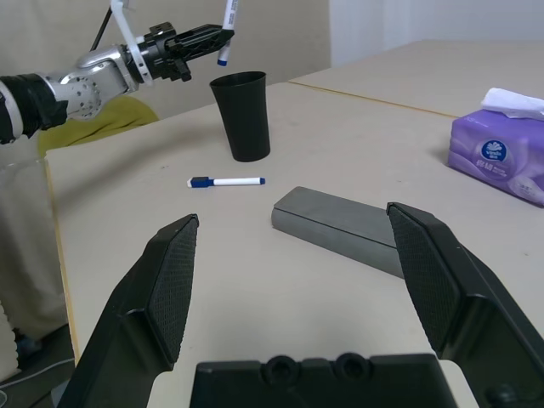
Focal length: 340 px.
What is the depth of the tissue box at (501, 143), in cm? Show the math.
Real span ≈ 7.4 cm
Opposite edges: (494, 185), (507, 117)
Apparent span = √((507 - 494)² + (185 - 117)²) = 69 px
Depth = focal length · real span / apparent span = 340 · 7.4 / 69 = 36.5 cm
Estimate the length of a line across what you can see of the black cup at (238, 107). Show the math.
Real span ≈ 13.4 cm
Opposite edges: (237, 73), (242, 160)
Apparent span = √((242 - 237)² + (160 - 73)²) = 87 px
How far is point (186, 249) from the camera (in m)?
0.117
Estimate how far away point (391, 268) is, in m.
0.284
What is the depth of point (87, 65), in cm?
41.0
